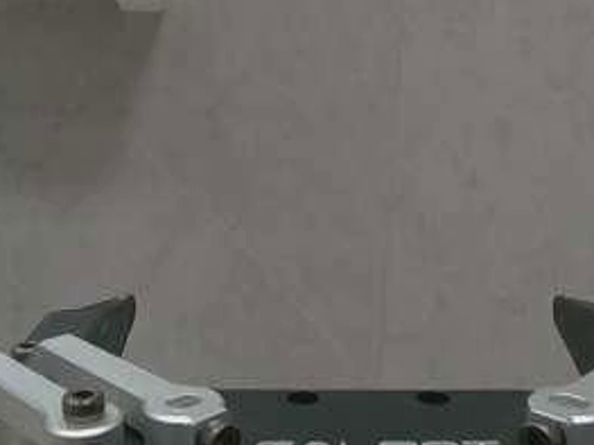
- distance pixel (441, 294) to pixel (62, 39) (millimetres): 314
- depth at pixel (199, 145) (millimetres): 595
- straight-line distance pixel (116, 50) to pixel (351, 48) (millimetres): 159
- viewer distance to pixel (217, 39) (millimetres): 587
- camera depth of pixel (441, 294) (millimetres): 632
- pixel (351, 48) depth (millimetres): 598
